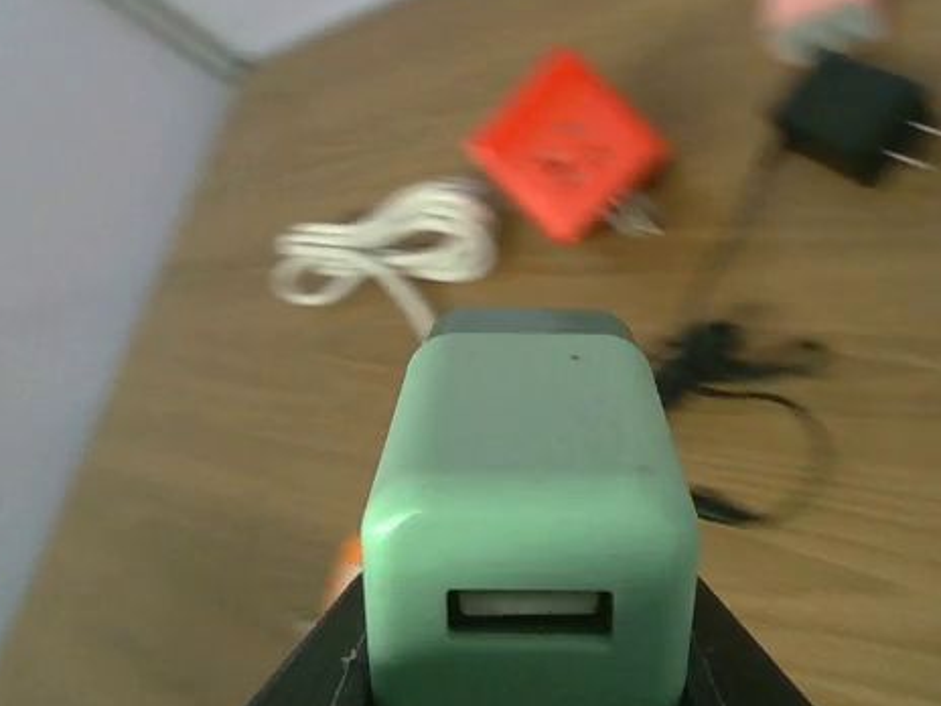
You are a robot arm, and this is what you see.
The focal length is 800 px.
Question: Next: overall length of the plug at column 854, row 116. A rough figure will do.
Answer: approx. 5 cm

Question: When you look at this picture and think about how far things are from the camera, which would you say is nearer, the green adapter at column 530, row 532 or the plug at column 854, row 116?
Answer: the green adapter

